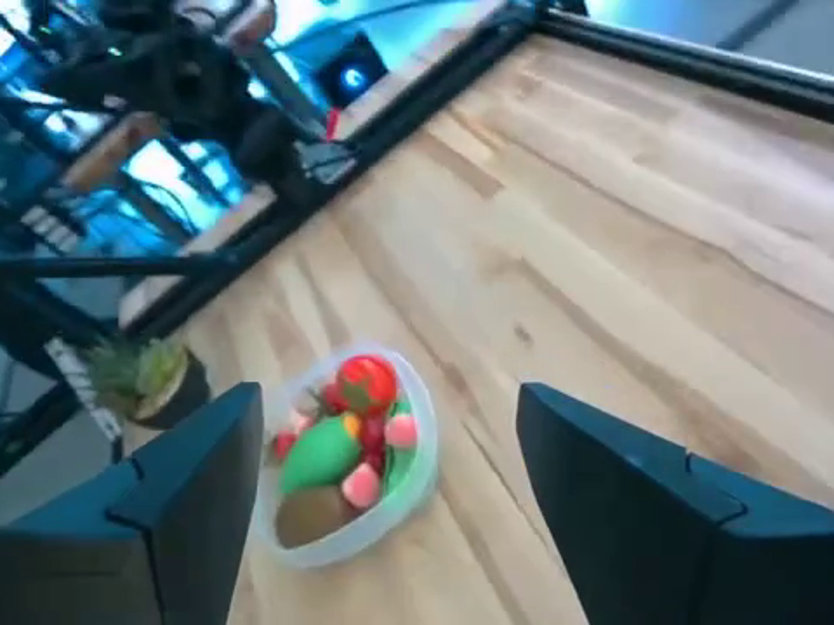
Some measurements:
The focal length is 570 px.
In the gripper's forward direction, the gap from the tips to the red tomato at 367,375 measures 12.6 in.
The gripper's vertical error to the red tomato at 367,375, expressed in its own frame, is 6.2 in down.
